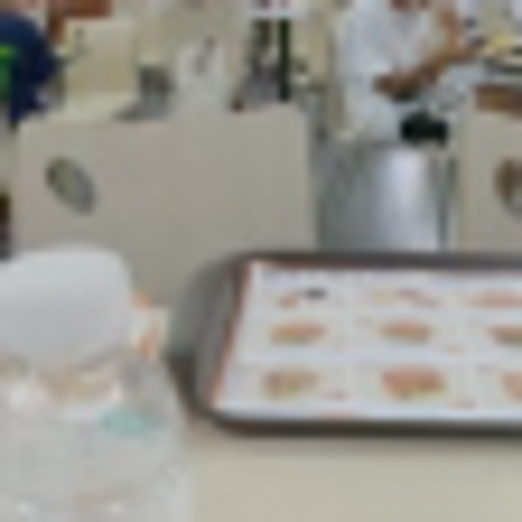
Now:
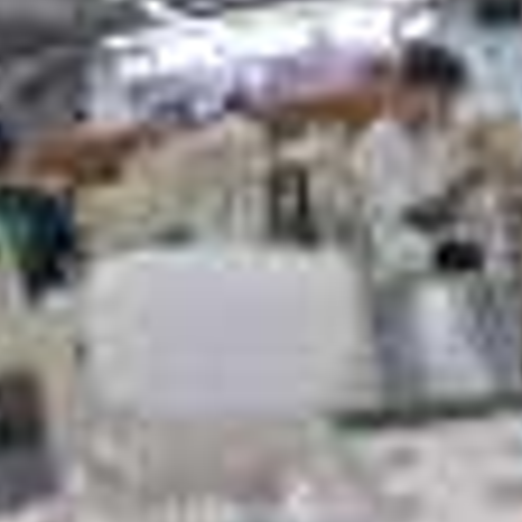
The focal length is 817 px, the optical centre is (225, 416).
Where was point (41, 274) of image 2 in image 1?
[18, 102]
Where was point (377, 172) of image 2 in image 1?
[357, 40]
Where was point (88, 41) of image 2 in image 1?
out of view
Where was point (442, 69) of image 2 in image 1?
out of view
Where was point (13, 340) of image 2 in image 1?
out of view
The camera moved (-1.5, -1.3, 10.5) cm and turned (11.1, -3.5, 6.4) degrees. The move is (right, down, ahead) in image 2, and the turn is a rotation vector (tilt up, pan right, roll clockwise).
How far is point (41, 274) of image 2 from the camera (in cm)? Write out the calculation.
In image 1: (18, 102)
Lens distortion: too large to triangulate
Estimated depth ≈ 234.6 cm
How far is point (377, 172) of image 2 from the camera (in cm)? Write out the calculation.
In image 1: (357, 40)
Lens distortion: too large to triangulate
Estimated depth ≈ 248.3 cm
